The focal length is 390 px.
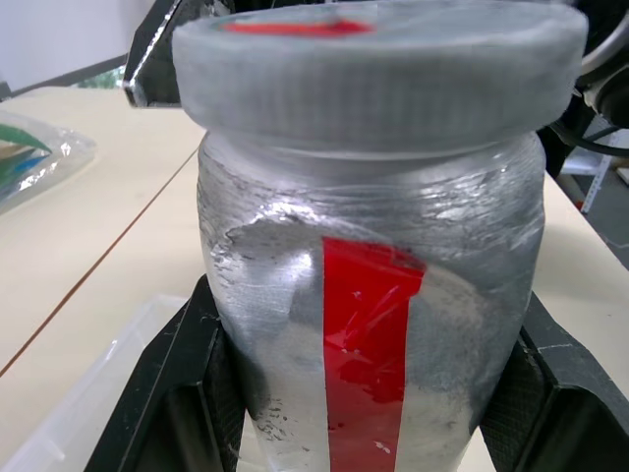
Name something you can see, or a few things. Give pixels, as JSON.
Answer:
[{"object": "box", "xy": [88, 392]}]

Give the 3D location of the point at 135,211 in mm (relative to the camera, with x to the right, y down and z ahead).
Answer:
(-157, -22, 336)

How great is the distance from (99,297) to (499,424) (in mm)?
250

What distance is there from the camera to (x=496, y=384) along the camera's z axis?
67 millimetres

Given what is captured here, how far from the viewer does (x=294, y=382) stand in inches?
2.42

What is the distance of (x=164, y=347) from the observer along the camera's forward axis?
64 millimetres

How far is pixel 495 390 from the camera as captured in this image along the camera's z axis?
68 millimetres

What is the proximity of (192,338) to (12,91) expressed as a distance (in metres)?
0.830

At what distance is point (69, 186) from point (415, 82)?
40.9cm

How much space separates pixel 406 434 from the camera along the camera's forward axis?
0.210 feet

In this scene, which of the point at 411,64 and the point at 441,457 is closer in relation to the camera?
the point at 411,64

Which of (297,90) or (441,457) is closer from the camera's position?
(297,90)

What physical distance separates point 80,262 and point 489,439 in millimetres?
290

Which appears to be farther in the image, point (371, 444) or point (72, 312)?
point (72, 312)

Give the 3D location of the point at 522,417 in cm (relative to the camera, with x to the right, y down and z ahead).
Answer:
(3.4, 2.9, 6.2)

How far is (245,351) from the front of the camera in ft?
0.210

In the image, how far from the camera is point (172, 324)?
0.223 feet

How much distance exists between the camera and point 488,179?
0.178ft
